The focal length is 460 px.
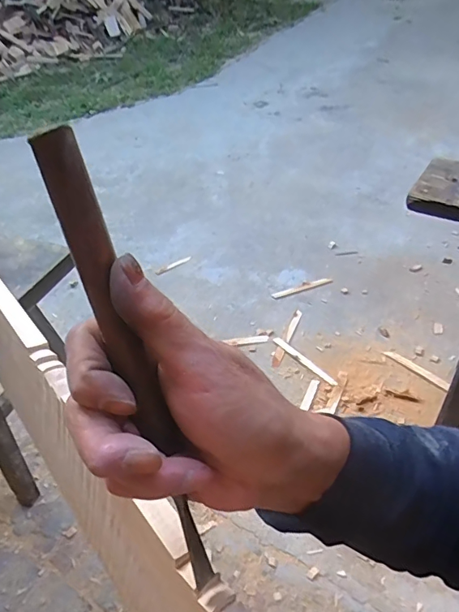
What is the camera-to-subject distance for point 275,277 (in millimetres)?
1490

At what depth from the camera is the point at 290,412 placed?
0.738ft

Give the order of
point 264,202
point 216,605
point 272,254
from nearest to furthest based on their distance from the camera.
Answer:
point 216,605 → point 272,254 → point 264,202

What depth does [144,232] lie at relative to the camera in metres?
1.774

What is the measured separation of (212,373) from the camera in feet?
0.660

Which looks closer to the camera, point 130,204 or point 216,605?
point 216,605

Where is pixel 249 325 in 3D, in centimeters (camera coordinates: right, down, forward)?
(5.8, 5.6, 133.6)

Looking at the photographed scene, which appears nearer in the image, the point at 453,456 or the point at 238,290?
the point at 453,456

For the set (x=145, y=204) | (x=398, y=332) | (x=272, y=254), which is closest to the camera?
(x=398, y=332)

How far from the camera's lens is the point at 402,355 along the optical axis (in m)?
1.198

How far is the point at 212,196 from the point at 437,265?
94.0 centimetres

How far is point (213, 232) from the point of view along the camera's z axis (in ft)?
5.626

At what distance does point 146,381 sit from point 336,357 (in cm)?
104.3

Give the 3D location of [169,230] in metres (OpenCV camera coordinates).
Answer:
(-0.229, -0.288, 1.758)

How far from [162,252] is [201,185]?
545 mm

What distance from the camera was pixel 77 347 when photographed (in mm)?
204

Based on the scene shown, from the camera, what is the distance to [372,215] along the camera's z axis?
1723 mm

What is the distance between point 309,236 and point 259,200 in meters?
0.285

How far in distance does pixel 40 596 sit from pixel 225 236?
47.39 inches

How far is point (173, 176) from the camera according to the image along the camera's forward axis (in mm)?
2171

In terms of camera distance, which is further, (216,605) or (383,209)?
(383,209)

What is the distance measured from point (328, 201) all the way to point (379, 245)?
0.359 metres

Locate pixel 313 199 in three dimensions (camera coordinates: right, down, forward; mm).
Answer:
(335, -425, 1824)
